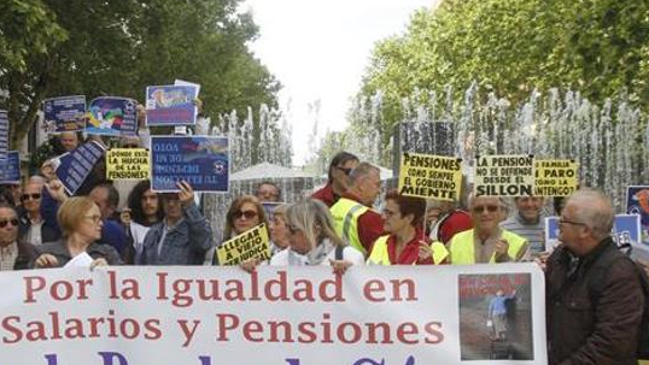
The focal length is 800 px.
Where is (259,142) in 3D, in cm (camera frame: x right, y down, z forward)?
(-142, -87, 1756)

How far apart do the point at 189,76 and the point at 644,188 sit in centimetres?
2208

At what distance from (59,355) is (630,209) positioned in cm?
417

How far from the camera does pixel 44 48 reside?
1209 cm

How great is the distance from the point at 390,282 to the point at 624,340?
1.26m

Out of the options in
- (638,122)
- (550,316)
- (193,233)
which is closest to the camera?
(550,316)

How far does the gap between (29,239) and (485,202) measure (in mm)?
3644

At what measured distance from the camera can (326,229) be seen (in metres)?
4.62

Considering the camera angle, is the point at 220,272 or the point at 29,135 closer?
the point at 220,272

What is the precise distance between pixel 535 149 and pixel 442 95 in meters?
11.2

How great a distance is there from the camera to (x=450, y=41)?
29001 mm

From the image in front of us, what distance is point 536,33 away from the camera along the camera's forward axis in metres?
22.1

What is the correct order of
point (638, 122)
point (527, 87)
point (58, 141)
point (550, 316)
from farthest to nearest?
point (527, 87) > point (638, 122) > point (58, 141) > point (550, 316)

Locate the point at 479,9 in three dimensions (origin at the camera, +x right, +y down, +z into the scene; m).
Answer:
(4.93, -5.55, 26.43)

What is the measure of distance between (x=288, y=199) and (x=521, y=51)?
1223cm

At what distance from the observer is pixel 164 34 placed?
2147 cm

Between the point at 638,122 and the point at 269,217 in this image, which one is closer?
the point at 269,217

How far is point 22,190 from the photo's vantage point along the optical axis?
23.5 feet

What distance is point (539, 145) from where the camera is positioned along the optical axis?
1975cm

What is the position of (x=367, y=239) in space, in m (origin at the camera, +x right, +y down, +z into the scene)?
(0.29, 0.39, 5.54)

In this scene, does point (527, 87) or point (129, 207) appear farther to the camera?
point (527, 87)

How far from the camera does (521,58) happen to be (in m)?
24.2

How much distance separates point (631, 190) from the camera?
6159 mm
